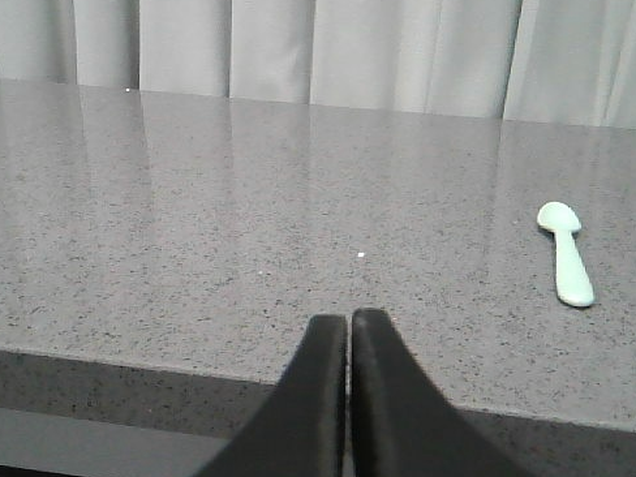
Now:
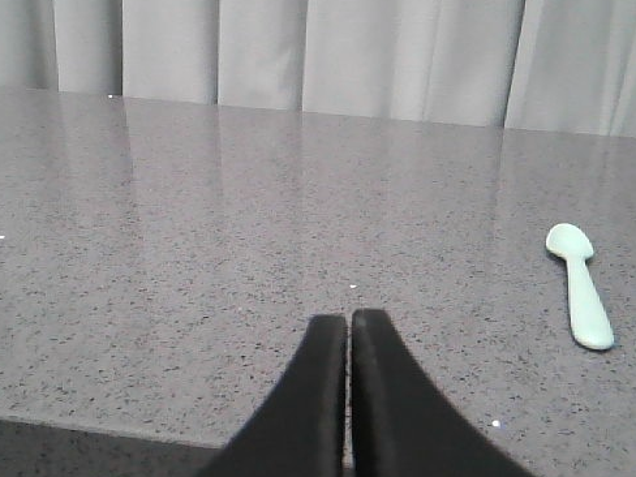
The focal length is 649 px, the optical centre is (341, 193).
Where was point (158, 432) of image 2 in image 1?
[195, 367]
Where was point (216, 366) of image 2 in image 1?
[243, 317]
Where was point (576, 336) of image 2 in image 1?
[561, 296]
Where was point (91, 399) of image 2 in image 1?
[136, 342]
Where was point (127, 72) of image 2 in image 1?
[143, 67]
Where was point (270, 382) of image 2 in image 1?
[290, 331]
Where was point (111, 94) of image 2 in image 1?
[128, 87]
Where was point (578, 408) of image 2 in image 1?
[559, 352]
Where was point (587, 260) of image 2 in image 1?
[574, 233]
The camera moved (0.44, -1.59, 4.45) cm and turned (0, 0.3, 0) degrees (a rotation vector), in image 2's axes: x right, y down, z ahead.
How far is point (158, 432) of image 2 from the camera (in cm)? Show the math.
Same point in image 1: (195, 367)
Lens distortion: small
Without the rotation = (195, 367) rotated by (0, -0.3, 0) degrees = (191, 367)
Parallax in y = 367 - 432 = -65 px
Pixels from centre = 367 - 193 = 174 px
Depth = (focal length · move down - pixels from centre · move ahead) / parallax = (649 · (-1.59) - 174 · 4.45) / (-65) = (-1031.91 - 774.3) / (-65) = -1806.21 / (-65) = 27.8 cm
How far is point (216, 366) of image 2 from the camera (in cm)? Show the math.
Same point in image 1: (243, 317)
Lens distortion: small
Without the rotation = (243, 317) rotated by (0, -0.3, 0) degrees = (240, 317)
Parallax in y = 317 - 366 = -49 px
Pixels from centre = 317 - 193 = 124 px
Depth = (focal length · move down - pixels from centre · move ahead) / parallax = (649 · (-1.59) - 124 · 4.45) / (-49) = (-1031.91 - 551.8) / (-49) = -1583.71 / (-49) = 32.3 cm
